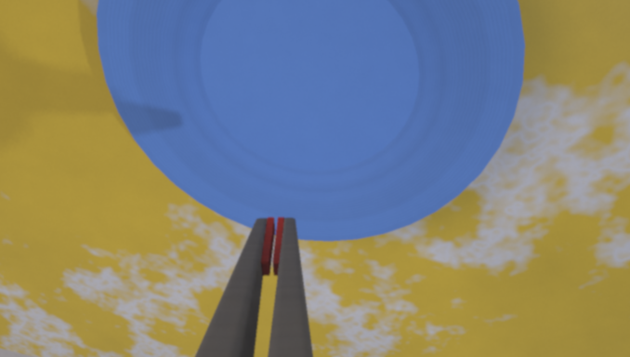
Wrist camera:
Q1. Guess how far the plate @ column 314, row 77 is from the lens.
A1. 17.1 cm

Q2. Find the real distance, not the image one, between the plate @ column 314, row 77 and the spot at column 555, row 255.
A2. 16.1 cm

Q3. Estimate how far the spot at column 409, row 81 lies from the spot at column 506, row 324 in the physical scene.
A3. 18.5 cm

Q4. The spot at column 555, row 255 is it farther from camera than the spot at column 614, row 11?
A4. Yes

Q5. What distance separates the spot at column 506, row 324 from the camera?
A5. 26.5 cm

